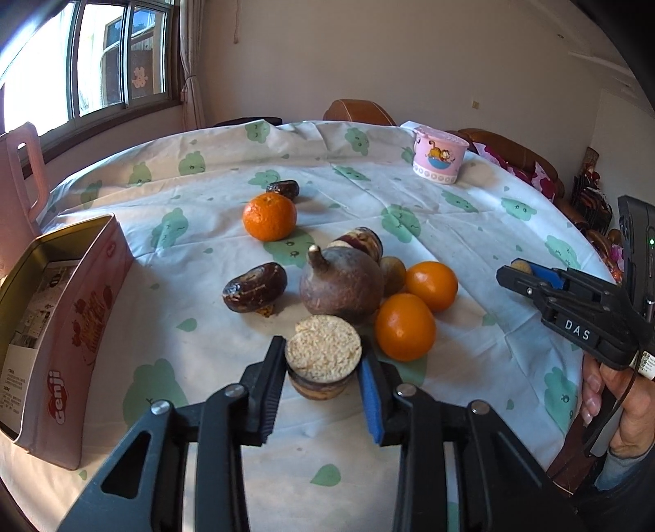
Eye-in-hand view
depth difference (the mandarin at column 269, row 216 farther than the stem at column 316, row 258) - 0.073 meters
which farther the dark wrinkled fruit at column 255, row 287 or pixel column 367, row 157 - pixel column 367, row 157
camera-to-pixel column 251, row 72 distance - 1.673 meters
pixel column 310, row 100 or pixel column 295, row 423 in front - pixel column 295, row 423
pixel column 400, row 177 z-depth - 0.362 meters
